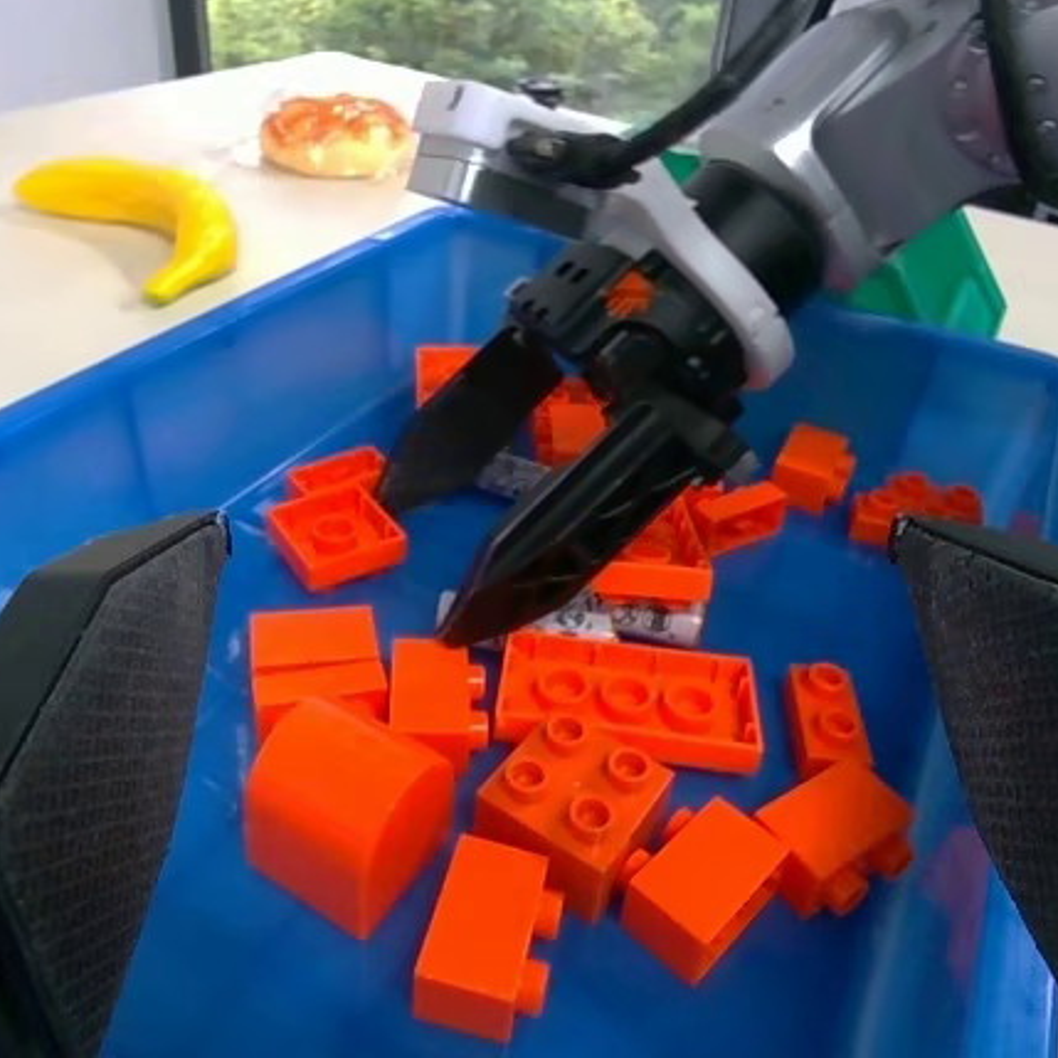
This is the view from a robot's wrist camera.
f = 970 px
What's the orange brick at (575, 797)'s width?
About 3.0 cm.
